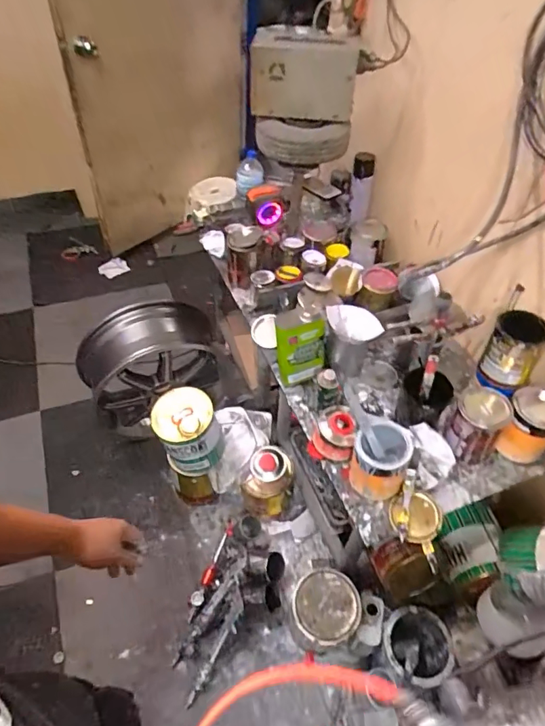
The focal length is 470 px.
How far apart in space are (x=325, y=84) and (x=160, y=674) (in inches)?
60.03

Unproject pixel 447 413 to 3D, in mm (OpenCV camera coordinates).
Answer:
(388, 112, 1047)

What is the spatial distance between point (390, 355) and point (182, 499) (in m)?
0.777

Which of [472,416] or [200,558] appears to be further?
[200,558]

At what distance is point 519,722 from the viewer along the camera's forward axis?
1.514 feet

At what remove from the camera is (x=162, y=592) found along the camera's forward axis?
1.330 m

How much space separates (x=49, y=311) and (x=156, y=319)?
74.0 cm

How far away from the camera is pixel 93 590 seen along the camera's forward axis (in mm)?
1327

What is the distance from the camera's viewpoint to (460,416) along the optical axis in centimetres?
95.8

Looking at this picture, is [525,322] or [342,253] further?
[342,253]

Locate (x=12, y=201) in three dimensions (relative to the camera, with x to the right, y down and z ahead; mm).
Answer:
(-1175, -731, 2137)

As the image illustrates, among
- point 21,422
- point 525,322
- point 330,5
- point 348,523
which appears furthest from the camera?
point 21,422

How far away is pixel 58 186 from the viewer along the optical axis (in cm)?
214.2

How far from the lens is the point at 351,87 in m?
1.153

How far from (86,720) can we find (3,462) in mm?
1346

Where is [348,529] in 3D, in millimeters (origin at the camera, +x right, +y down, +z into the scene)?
(204, 451, 1277)

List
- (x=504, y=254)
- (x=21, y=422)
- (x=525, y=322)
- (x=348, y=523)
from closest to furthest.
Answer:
1. (x=525, y=322)
2. (x=504, y=254)
3. (x=348, y=523)
4. (x=21, y=422)

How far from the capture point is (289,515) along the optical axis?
1468 millimetres

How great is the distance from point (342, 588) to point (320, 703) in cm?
29.8

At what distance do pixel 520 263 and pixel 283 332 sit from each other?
1.788ft

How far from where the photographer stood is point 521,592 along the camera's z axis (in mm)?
1028

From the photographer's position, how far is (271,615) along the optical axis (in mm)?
1292

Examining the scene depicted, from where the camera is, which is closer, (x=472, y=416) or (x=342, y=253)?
(x=472, y=416)
